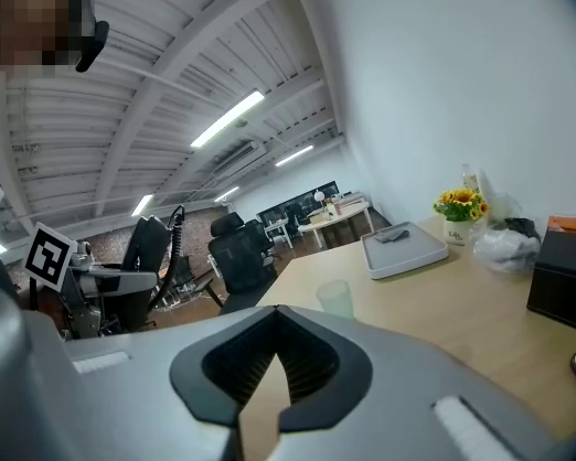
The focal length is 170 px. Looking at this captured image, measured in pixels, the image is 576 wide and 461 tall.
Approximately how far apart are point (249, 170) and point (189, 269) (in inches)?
127.83

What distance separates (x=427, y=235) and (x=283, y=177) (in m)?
4.66

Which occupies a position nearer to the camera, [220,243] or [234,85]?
[220,243]

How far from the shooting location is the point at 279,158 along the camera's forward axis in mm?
4773

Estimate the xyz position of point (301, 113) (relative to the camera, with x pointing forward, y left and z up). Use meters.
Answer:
(3.496, -0.358, 2.839)

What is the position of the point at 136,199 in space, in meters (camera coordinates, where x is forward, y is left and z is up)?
(3.442, 4.068, 0.815)

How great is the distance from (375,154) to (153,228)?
2.56 meters

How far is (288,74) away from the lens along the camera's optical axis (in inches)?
80.61

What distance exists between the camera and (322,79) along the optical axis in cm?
204.1

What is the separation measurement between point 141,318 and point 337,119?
4.57 meters

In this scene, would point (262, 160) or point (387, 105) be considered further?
point (262, 160)

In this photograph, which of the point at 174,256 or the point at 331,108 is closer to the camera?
the point at 174,256

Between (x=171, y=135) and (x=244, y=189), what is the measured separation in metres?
2.91

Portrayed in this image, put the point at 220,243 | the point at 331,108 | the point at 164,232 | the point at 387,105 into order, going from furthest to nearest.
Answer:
the point at 331,108, the point at 220,243, the point at 387,105, the point at 164,232

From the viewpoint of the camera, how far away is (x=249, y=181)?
4837mm

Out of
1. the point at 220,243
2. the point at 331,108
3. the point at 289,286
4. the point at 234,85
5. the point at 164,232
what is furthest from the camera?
the point at 331,108

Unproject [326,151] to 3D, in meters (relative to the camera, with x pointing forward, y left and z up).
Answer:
(4.624, -1.155, 2.354)

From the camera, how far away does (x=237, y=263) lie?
59.28 inches

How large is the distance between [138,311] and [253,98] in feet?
7.04

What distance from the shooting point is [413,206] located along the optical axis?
4.798 feet

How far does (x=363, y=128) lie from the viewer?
2012 millimetres

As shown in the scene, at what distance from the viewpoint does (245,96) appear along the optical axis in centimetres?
151.6

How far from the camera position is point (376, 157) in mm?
2069
